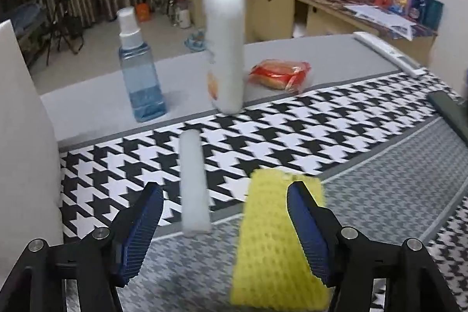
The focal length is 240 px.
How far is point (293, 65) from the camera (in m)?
0.310
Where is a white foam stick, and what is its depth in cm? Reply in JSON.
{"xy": [194, 183], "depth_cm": 20.5}
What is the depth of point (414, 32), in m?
0.604
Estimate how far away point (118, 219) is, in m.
0.081
